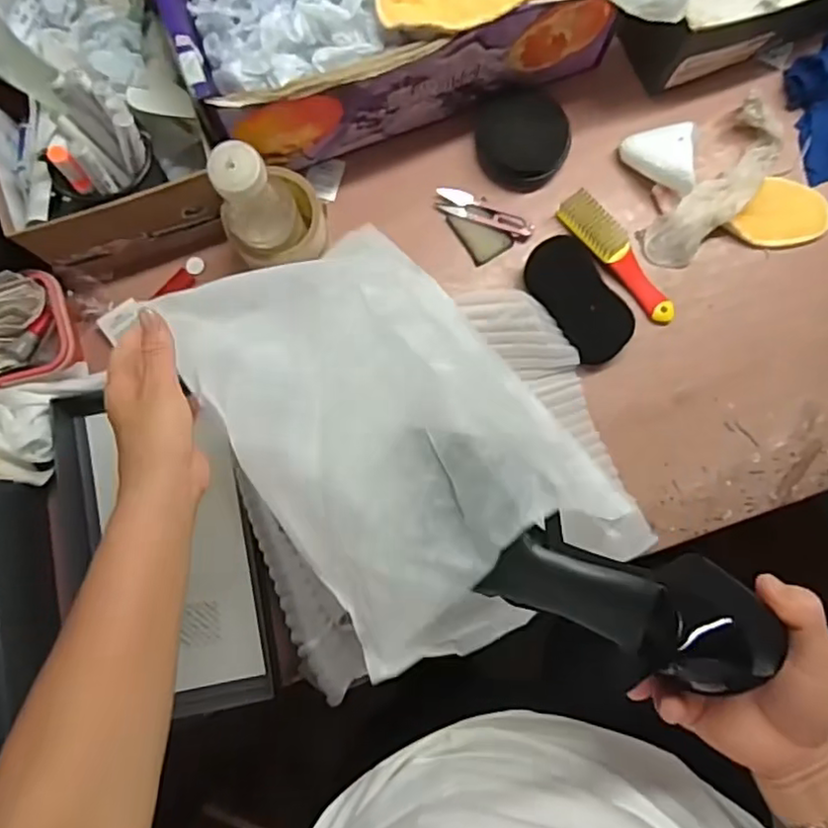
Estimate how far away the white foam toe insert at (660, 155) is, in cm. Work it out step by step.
Edge pixels: (617, 154), (694, 154)
True size ≈ 7.7 cm
Size in the image = 694 - 617 = 77 px
Focal length ≈ 630 px
Depth = focal length × true size / size in the image = 630 × 7.7 / 77 = 63.0 cm
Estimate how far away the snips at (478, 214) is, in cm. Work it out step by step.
Edge pixels: (436, 196), (533, 231)
True size ≈ 10.6 cm
Size in the image = √((533 - 436)² + (231 - 196)²) = 103 px
Depth = focal length × true size / size in the image = 630 × 10.6 / 103 = 64.8 cm
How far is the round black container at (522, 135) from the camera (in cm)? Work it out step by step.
Edge pixels: (524, 89), (523, 193)
True size ≈ 10.5 cm
Size in the image = √((524 - 523)² + (193 - 89)²) = 104 px
Depth = focal length × true size / size in the image = 630 × 10.5 / 104 = 63.6 cm
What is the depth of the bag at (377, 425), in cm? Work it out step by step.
Edge pixels: (248, 272), (523, 625)
True size ≈ 31.2 cm
Size in the image = √((523 - 248)² + (625 - 272)²) = 447 px
Depth = focal length × true size / size in the image = 630 × 31.2 / 447 = 44.0 cm
